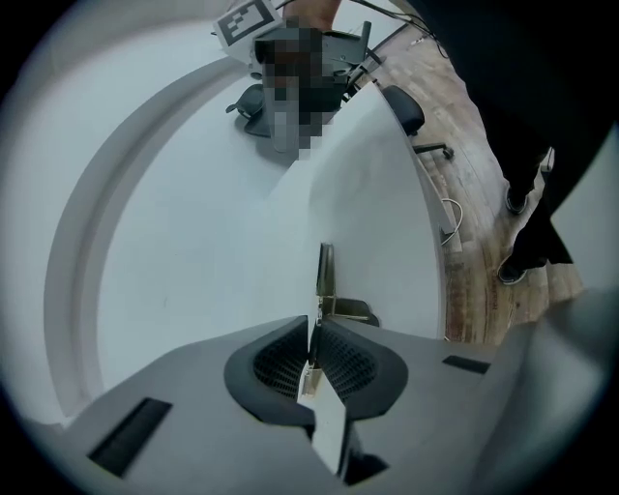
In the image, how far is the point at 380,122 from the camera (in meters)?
0.16

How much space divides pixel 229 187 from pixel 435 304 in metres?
0.77

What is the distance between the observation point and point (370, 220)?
5.72 inches

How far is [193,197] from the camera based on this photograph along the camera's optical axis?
0.51 m

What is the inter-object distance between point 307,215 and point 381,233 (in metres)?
0.17

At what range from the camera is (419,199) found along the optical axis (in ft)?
0.34

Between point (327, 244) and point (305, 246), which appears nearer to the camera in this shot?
point (327, 244)

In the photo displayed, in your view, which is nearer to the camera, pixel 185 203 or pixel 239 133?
pixel 185 203

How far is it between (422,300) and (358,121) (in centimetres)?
29.6

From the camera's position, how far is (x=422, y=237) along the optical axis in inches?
3.83

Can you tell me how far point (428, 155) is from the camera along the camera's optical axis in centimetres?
66.8

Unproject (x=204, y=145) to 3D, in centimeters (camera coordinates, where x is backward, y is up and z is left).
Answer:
(-56.2, 51.7, 53.6)

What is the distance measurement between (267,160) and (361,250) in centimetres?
84.8

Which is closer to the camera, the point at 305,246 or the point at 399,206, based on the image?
the point at 399,206

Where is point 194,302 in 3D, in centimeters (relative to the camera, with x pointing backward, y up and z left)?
(-44.4, -20.9, 42.8)

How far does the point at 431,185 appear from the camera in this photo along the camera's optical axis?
1.204 ft

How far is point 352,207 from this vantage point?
0.17 meters
